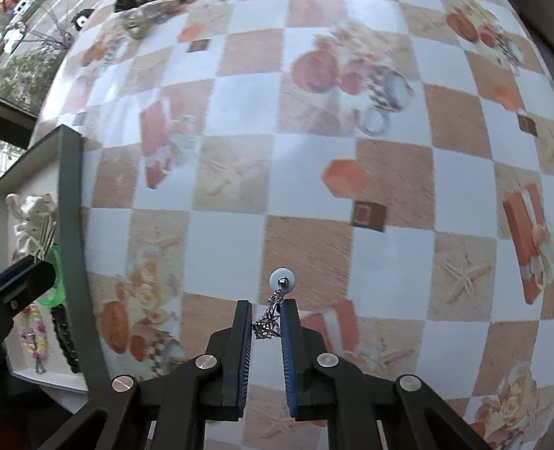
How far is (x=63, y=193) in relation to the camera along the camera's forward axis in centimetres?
21.4

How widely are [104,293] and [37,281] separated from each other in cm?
11.5

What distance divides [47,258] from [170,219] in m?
0.16

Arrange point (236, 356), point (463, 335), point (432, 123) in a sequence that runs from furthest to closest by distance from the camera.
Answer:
point (432, 123), point (463, 335), point (236, 356)

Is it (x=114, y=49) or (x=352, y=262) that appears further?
(x=114, y=49)

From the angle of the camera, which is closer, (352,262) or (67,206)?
(352,262)

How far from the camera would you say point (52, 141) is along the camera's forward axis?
238 mm

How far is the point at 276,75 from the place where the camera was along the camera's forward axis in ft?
0.72

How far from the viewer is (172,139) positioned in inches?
9.03

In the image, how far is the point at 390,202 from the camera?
7.40 inches

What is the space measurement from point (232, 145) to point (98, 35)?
0.36 metres

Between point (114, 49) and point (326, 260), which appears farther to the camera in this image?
point (114, 49)

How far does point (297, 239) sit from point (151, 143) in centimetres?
16.5

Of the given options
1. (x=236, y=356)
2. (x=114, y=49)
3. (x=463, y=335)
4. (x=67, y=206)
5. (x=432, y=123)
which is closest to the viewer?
(x=236, y=356)

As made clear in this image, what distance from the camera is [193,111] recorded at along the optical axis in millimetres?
230

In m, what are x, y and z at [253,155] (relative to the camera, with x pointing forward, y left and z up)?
(0.212, 0.018, 0.056)

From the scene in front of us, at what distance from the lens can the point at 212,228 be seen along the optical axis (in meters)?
0.21

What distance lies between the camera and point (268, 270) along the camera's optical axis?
0.646 feet

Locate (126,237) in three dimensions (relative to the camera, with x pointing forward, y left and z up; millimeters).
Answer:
(224, 138, -10)

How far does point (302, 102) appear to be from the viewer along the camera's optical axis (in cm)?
21.2

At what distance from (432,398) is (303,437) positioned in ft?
0.56

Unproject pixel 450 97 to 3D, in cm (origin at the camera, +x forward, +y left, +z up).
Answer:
(18.9, -15.6, 11.6)

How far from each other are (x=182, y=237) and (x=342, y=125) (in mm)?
157
